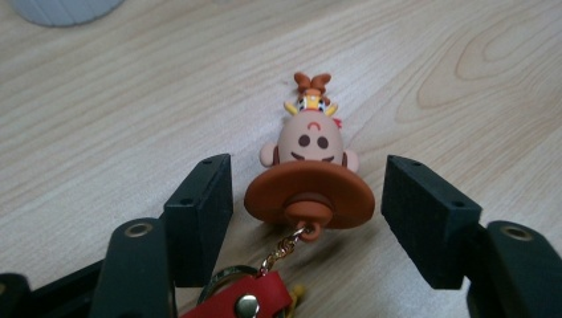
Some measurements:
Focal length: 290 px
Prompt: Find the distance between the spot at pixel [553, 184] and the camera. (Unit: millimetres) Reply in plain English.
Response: From where the picture was taken, the spot at pixel [553, 184] is about 122 millimetres away.

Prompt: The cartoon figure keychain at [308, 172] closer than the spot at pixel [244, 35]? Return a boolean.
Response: true

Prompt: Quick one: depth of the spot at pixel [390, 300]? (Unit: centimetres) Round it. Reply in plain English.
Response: The depth of the spot at pixel [390, 300] is 10 centimetres.

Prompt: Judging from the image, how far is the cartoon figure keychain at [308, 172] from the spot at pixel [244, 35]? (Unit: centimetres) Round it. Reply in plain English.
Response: The straight-line distance between the cartoon figure keychain at [308, 172] and the spot at pixel [244, 35] is 10 centimetres.

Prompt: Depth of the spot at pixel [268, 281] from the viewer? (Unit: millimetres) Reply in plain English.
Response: The camera is separated from the spot at pixel [268, 281] by 90 millimetres.

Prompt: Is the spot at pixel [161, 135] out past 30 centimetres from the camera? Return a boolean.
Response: false

